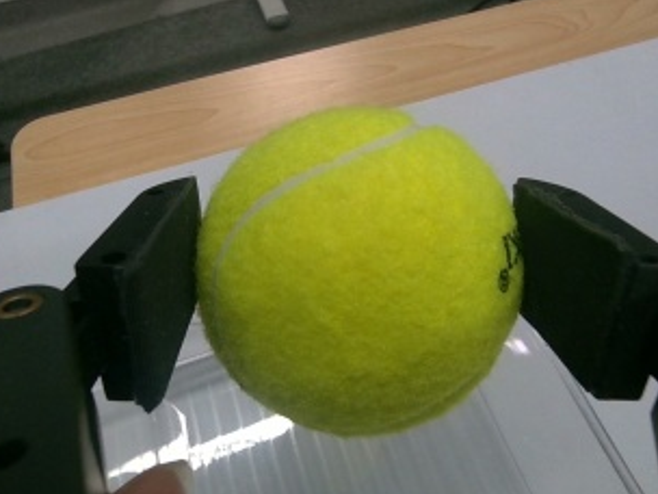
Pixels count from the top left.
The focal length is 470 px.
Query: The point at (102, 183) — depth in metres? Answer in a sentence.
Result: The photo places the point at (102, 183) at a depth of 0.320 metres.
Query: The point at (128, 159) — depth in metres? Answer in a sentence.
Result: The photo places the point at (128, 159) at a depth of 0.332 metres.
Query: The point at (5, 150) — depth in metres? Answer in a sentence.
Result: The photo places the point at (5, 150) at a depth of 1.123 metres.
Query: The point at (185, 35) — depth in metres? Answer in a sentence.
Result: The photo places the point at (185, 35) at a depth of 1.427 metres.
